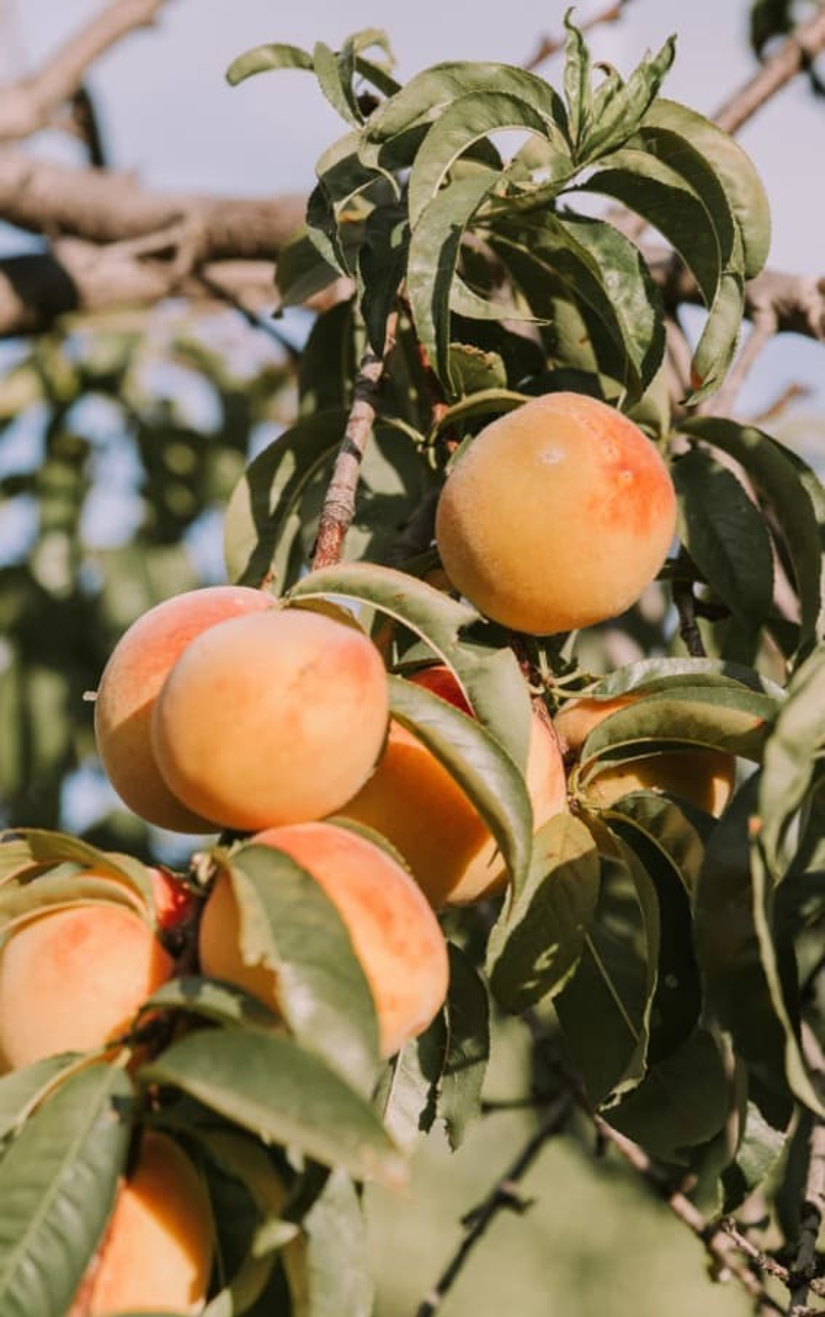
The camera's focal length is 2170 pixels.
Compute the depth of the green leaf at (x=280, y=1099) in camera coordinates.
52.6 centimetres.
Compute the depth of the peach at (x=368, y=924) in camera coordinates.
58.9 centimetres.
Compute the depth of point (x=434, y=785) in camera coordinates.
67.7 centimetres.
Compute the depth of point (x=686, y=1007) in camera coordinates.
71.2 centimetres.
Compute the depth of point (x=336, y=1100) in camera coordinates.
52.4 centimetres.
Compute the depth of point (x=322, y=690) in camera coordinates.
61.2 centimetres.
